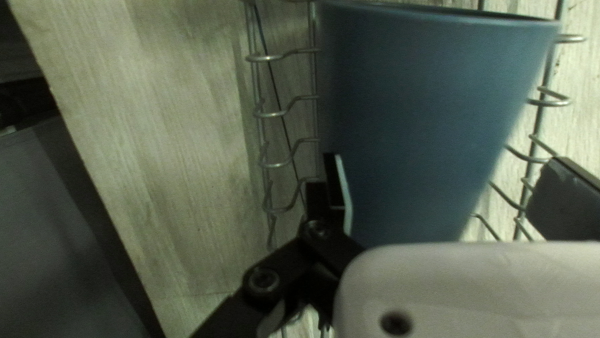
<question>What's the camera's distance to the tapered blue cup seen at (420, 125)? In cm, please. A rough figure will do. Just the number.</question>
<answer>12</answer>
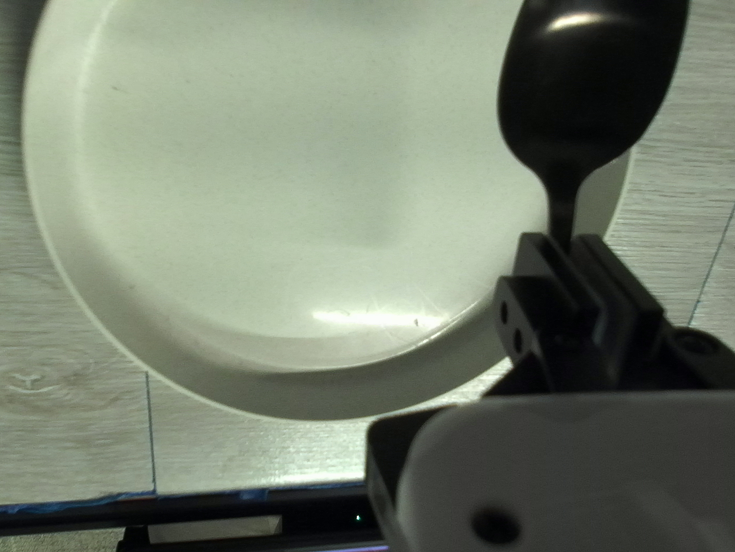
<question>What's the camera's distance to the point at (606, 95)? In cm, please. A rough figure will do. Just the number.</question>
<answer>14</answer>
